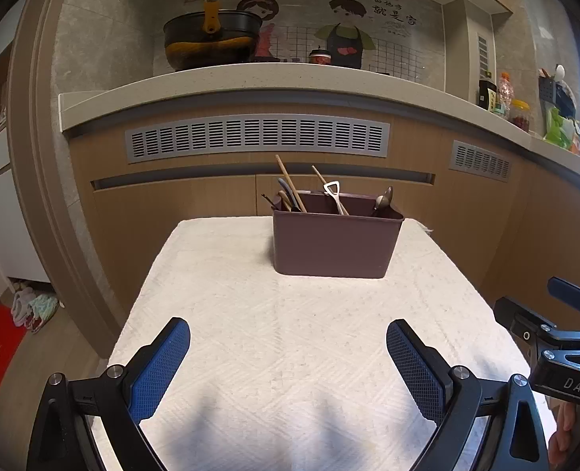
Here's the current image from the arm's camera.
What's the distance from my viewpoint to pixel column 463, row 361? Answer in inches. about 8.6 in
Can you measure pixel column 371, row 152 to pixel column 123, row 375? Answer in inches. about 21.8 in
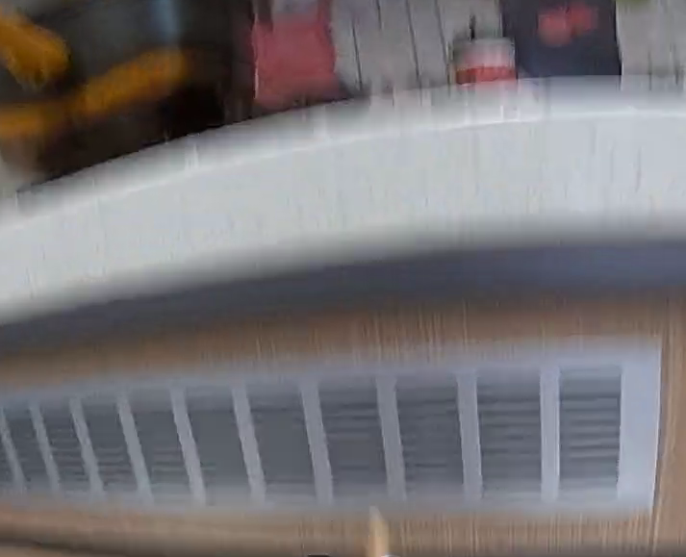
What's the distance from my viewpoint to pixel column 355, row 210? Answer in inches. about 9.5 in
Can you measure pixel column 503, row 354 to pixel column 88, row 129? Answer in inches. about 17.1 in
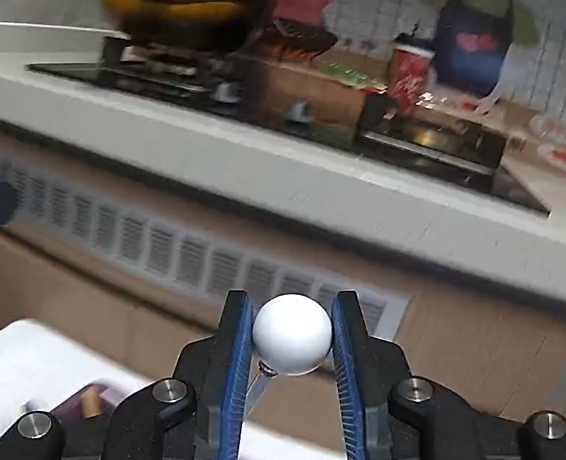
What's the distance from my viewpoint to pixel column 449, row 109? Answer in inches. about 34.3 in
Can you measure pixel column 232, row 370 to pixel column 158, row 0? Answer in inches. about 23.7 in
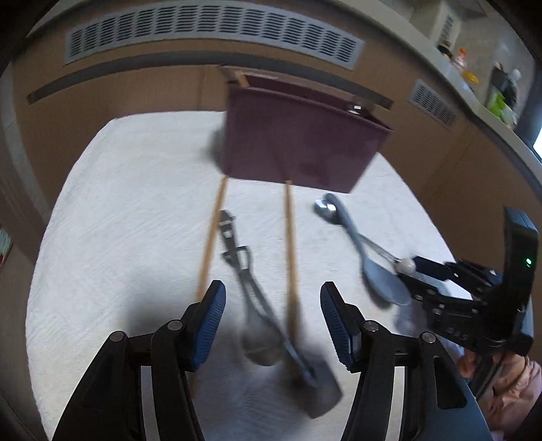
What's the distance from my viewpoint to pixel column 393, row 257? Answer in inches. about 8.3 in
Can you measure pixel column 393, row 257 to pixel column 219, row 116? Answer in inches. about 13.9 in
